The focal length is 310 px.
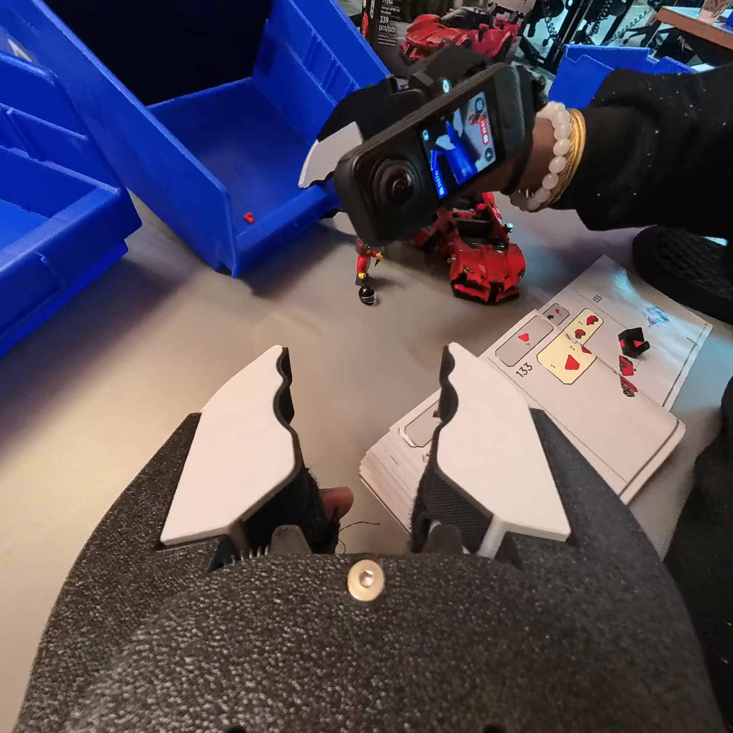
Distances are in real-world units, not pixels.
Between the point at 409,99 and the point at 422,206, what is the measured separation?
0.08 metres

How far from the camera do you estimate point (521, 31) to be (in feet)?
1.71

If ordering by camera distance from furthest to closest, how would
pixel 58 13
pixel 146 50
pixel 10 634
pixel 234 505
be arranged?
pixel 146 50
pixel 58 13
pixel 10 634
pixel 234 505

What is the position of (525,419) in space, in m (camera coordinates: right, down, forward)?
(0.044, 0.015, 0.086)

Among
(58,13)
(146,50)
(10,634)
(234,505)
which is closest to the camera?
(234,505)

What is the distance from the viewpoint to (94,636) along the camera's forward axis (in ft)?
0.15

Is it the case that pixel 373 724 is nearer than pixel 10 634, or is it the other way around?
pixel 373 724

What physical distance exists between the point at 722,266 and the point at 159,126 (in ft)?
1.73

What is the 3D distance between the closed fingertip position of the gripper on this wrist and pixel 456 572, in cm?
10.4

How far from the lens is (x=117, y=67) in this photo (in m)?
0.21

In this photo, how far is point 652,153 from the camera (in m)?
0.22

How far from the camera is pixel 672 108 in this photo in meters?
0.21

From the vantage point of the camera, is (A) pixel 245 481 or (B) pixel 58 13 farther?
(B) pixel 58 13

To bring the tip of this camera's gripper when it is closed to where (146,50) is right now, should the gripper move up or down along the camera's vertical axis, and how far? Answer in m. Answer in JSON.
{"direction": "up", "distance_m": 0.212}

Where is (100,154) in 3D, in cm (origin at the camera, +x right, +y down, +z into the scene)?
(-15.3, -12.2, 17.7)

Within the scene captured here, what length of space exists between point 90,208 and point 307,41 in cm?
23.2

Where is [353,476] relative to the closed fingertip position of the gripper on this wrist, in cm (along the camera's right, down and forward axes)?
(-0.8, 7.4, 3.9)

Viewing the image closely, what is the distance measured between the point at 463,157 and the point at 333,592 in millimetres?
181

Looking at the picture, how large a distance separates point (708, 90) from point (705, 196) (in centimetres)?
6.9

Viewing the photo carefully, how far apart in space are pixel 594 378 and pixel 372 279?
7.35 inches

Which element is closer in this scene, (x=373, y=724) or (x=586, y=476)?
(x=373, y=724)

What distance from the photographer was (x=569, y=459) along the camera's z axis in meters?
0.07

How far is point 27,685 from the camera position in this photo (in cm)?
11.4

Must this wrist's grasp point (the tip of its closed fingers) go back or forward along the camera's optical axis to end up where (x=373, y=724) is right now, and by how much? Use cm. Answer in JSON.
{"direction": "back", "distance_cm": 10.7}

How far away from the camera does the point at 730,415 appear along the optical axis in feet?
0.80

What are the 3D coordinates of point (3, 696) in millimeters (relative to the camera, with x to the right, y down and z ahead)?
(-141, 128, 119)

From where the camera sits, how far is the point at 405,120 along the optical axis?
138 mm
